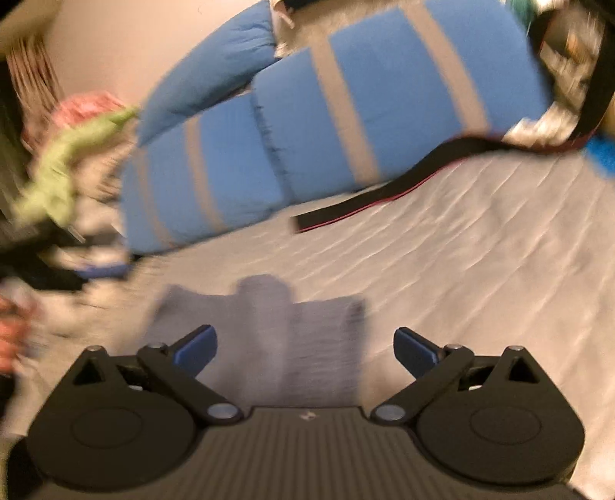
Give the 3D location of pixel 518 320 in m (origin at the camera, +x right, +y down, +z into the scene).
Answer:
(0.152, 0.043, 0.158)

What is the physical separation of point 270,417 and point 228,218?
64.5 centimetres

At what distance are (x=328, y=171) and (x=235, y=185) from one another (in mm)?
221

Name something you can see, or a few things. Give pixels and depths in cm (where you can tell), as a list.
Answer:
- black strap (384,192): 44.5 cm
- grey garment (265,338)
- blue striped pillows (307,127): 50.5 cm

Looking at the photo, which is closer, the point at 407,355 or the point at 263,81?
the point at 407,355

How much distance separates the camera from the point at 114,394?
5.3 centimetres

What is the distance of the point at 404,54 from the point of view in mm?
375

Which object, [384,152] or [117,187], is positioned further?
[117,187]

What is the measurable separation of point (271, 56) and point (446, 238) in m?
0.596

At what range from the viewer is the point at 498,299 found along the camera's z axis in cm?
18.3

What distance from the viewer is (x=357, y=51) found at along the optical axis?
1.349ft

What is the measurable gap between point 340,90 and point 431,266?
14.54 inches

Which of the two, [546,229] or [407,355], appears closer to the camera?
[407,355]

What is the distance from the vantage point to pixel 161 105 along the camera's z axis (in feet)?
2.373

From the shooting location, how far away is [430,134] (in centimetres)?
41.1

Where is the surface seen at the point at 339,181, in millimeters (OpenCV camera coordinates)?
(64, -148, 525)

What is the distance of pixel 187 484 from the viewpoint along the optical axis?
3.3 centimetres

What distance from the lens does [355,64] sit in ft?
1.379
